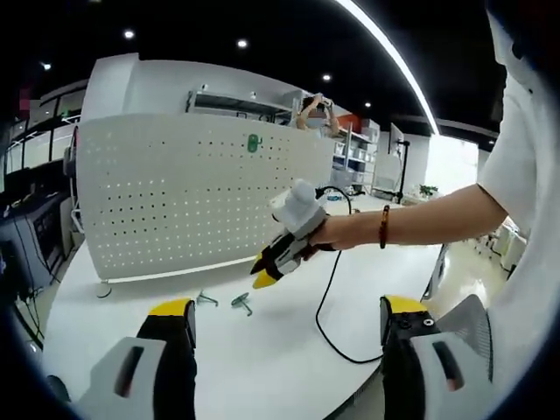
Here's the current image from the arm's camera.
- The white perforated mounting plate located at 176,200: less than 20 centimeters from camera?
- no
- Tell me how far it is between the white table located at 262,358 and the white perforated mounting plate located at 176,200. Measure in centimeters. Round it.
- approx. 34 centimeters
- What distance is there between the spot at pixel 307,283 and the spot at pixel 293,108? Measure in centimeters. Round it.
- approx. 270 centimeters
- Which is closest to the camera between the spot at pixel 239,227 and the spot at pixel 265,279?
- the spot at pixel 265,279
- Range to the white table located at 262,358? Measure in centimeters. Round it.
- approx. 22 centimeters
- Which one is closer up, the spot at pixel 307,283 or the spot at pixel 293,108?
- the spot at pixel 307,283
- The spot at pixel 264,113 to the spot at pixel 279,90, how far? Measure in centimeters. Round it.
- approx. 64 centimeters
